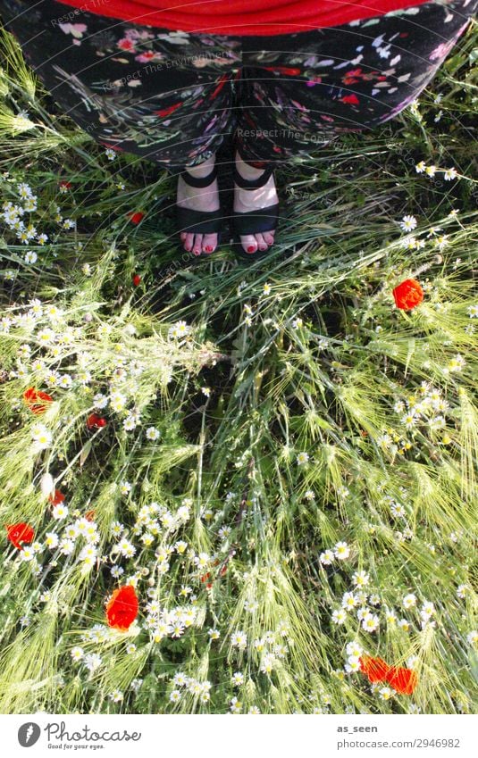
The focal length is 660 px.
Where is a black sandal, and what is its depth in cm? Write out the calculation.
Position in the image: (253, 216)
Edges: (239, 151), (250, 261)
Size in pixels = √((250 - 239)² + (261 - 151)²) = 111 px
Actual size ≈ 21.0 cm
Distance = focal length · actual size / size in pixels = 660 · 21.0 / 111 = 124.9 cm
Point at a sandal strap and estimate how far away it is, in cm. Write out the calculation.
Position in the image: (255, 220)
Edges: (232, 225), (278, 215)
Size in pixels = √((278 - 232)² + (225 - 215)²) = 47 px
Actual size ≈ 8.9 cm
Distance = focal length · actual size / size in pixels = 660 · 8.9 / 47 = 125.0 cm
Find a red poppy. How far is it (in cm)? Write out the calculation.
Position in the image: (122, 608)
Edges: (117, 628), (129, 584)
Size in pixels = √((129 - 117)² + (628 - 584)²) = 46 px
Actual size ≈ 7.5 cm
Distance = focal length · actual size / size in pixels = 660 · 7.5 / 46 = 107.6 cm
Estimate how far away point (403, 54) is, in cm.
77.9
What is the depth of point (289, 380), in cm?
123.3
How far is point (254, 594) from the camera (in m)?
1.099
